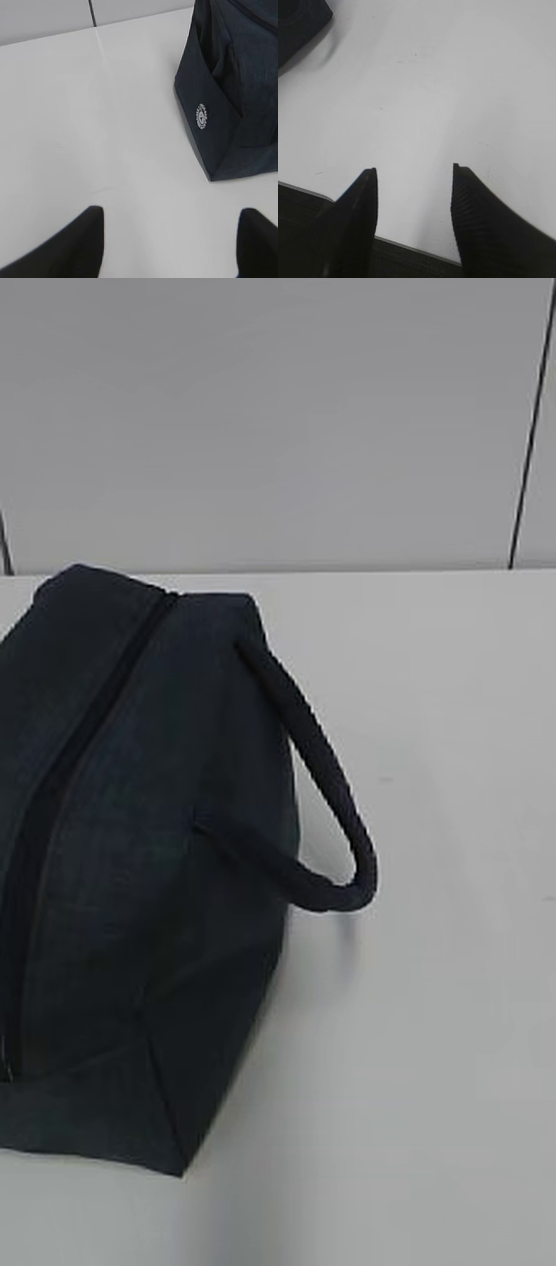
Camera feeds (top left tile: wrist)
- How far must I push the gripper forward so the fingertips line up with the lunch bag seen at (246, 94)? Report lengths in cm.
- About 20.7 centimeters.
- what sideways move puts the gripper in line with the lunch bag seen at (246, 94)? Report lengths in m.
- Right by 0.079 meters.
